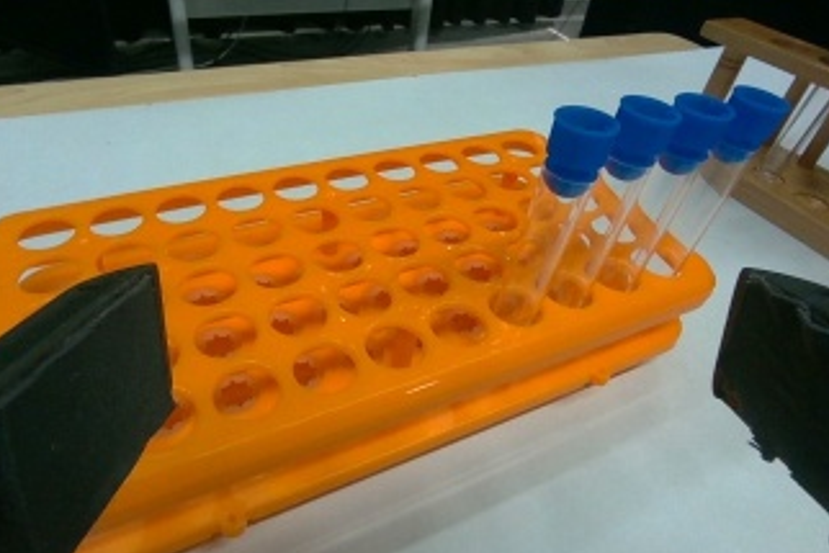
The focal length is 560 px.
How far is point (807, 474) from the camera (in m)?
0.072
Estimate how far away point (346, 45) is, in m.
2.127
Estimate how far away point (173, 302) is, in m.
0.174
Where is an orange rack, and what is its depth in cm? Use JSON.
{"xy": [348, 361], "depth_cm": 16.4}
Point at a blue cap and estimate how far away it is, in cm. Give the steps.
Position in the image: (583, 129)
Edges: (569, 193), (590, 108)
Apparent size = √((590 − 569)² + (193 − 108)²) = 88 px
True size ≈ 2.2 cm
Distance from the camera = focal length × true size ÷ apparent size = 560 × 2.2 ÷ 88 = 14.0 cm
